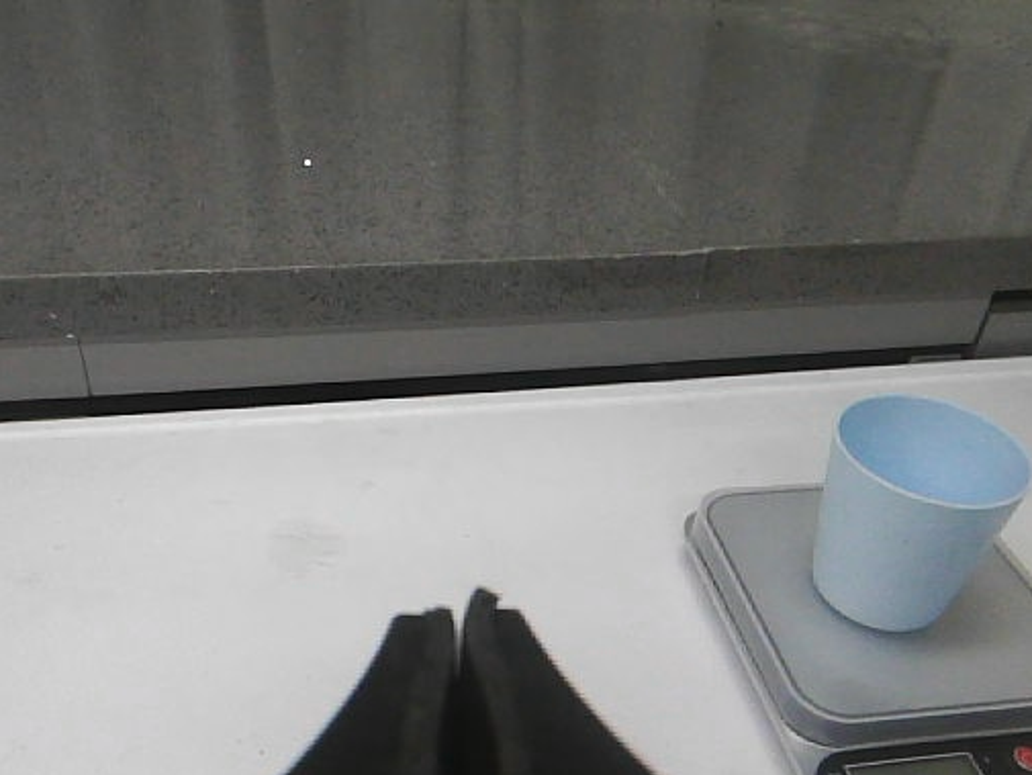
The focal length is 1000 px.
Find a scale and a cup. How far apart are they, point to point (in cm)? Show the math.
Scale: at (947, 745), depth: about 41.1 cm
Cup: at (928, 479), depth: about 43.9 cm
Gap in the image plane: about 10.7 cm
Depth gap = 43.9 - 41.1 = 2.8 cm
Total distance = sqrt(gap in the image plane^2 + depth gap^2) = sqrt(10.7^2 + 2.8^2) = 11.1 cm
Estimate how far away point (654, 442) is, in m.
0.608
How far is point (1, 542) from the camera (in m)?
0.517
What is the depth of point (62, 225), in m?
0.595
